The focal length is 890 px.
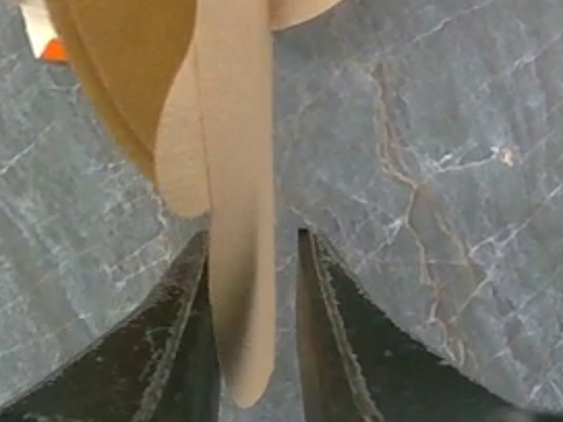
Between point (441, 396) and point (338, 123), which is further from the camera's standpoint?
point (338, 123)

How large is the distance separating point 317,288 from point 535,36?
4.99 inches

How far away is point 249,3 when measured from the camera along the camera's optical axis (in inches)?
5.96

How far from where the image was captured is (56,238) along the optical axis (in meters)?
0.18

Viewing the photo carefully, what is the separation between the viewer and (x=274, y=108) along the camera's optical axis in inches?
7.68

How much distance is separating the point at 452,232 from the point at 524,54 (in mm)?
47

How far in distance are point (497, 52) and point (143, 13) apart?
0.390 feet

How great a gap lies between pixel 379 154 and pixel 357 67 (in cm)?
2.1

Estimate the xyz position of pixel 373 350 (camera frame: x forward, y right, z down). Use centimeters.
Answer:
(9.6, 1.0, 1.5)

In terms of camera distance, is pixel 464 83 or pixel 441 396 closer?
pixel 441 396

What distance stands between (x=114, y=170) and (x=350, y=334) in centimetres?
9.9

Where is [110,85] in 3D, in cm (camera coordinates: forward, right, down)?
(11.8, -2.3, -1.7)

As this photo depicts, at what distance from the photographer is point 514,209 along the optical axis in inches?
8.79

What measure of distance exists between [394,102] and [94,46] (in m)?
0.11

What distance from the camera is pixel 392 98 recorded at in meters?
0.21

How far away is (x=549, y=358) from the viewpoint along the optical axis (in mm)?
235

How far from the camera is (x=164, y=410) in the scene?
0.08 metres

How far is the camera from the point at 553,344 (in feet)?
0.77

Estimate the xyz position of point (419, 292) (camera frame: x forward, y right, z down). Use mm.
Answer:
(218, 33, 19)

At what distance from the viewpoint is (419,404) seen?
0.08 meters
